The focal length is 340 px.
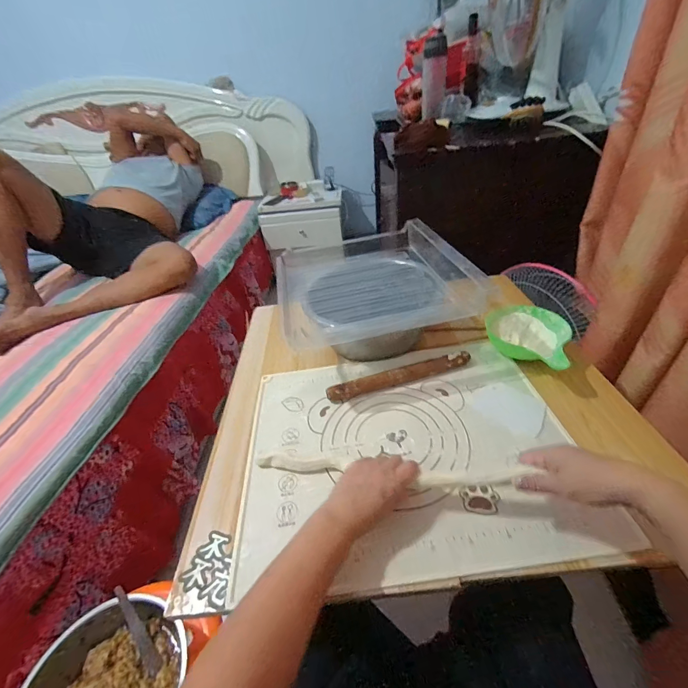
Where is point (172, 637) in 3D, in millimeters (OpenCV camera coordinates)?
(-275, 470, 545)

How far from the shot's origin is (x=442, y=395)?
2.023 feet

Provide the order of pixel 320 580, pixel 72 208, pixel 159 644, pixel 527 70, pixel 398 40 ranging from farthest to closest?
1. pixel 398 40
2. pixel 72 208
3. pixel 527 70
4. pixel 159 644
5. pixel 320 580

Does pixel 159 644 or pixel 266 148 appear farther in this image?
pixel 266 148

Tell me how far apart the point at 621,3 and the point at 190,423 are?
70.26 inches

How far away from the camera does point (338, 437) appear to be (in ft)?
1.87

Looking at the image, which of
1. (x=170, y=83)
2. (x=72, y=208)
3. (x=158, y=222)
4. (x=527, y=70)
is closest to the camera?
(x=527, y=70)

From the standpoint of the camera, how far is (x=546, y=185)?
0.96 metres

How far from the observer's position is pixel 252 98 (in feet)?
6.32

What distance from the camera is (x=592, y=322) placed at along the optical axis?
31.32 inches

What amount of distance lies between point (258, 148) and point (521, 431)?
2.08 meters

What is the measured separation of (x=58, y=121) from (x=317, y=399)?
2528mm

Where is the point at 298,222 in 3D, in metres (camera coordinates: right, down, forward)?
(-0.249, -0.659, 1.849)

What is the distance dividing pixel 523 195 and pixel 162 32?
2059 mm

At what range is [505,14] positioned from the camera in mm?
1023

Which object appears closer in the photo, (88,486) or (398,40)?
(88,486)

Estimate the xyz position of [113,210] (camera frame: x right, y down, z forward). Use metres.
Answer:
(-0.928, -0.538, 1.372)

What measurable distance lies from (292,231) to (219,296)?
695 mm

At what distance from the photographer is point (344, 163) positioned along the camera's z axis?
2.06m

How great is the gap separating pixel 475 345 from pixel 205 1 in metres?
2.18

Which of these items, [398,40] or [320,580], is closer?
[320,580]

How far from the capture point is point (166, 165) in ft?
5.61

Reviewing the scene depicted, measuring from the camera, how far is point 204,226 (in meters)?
1.70
